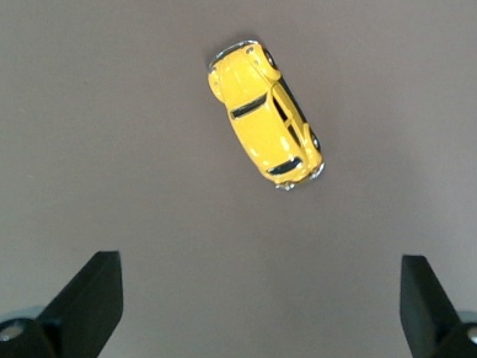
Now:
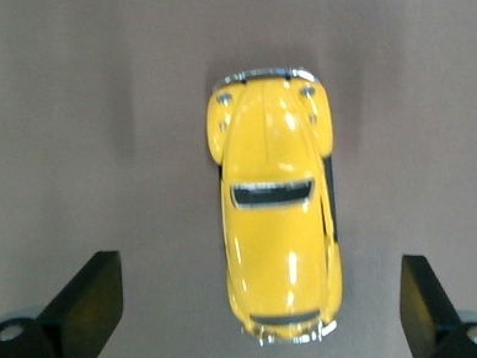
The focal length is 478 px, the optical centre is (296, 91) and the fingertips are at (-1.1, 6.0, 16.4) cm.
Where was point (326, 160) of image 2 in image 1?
[279, 81]
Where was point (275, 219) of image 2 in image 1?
[255, 118]
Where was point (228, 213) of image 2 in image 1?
[234, 124]
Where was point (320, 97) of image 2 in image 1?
[257, 50]
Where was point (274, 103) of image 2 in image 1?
[235, 63]
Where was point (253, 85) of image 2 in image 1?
[225, 57]
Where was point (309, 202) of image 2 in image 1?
[267, 104]
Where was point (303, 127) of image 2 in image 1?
[252, 69]
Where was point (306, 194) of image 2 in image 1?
[265, 101]
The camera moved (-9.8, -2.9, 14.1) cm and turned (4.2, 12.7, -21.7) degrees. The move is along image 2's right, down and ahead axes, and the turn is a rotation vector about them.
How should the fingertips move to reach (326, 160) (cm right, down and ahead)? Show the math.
In image 1: (279, 81)
Lens distortion: small
Without the rotation = (279, 81) rotated by (-4.2, -12.7, 21.7) degrees = (171, 89)
Shift in x = 171 − 326 = -155 px
Pixels from centre = 171 − 296 = -125 px
Depth = (focal length × move right − pixels from centre × move ahead) / shift = (478 × (-9.8) − (-125) × 14.1) / (-155) = (-4684.4 − (-1762.5)) / (-155) = -2921.9 / (-155) = 18.9 cm
Right of the camera = (x − centre x) × depth / focal length = (326 − 296) × 18.9 / 478 = 1.2 cm
Down from the camera = (y − centre y) × depth / focal length = (160 − 91) × 18.9 / 478 = 2.7 cm
Offset = (right, down, depth) − fingertips = (1.2, 2.7, 18.9) − (-1.1, 6.0, 16.4) = (2.3, -3.3, 2.5) cm
Between the fingers? no
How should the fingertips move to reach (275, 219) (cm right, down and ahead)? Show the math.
In image 1: (255, 118)
Lens distortion: small
Without the rotation = (255, 118) rotated by (-4.2, -12.7, 21.7) degrees = (132, 116)
Shift in x = 132 − 275 = -143 px
Pixels from centre = 132 − 296 = -164 px
Depth = (focal length × move right − pixels from centre × move ahead) / shift = (478 × (-9.8) − (-164) × 14.1) / (-143) = (-4684.4 − (-2312.4)) / (-143) = -2372 / (-143) = 16.6 cm
Right of the camera = (x − centre x) × depth / focal length = (275 − 296) × 16.6 / 478 = -0.7 cm
Down from the camera = (y − centre y) × depth / focal length = (219 − 91) × 16.6 / 478 = 4.4 cm
Offset = (right, down, depth) − fingertips = (-0.7, 4.4, 16.6) − (-1.1, 6.0, 16.4) = (0.4, -1.6, 0.2) cm
Between the fingers? maybe
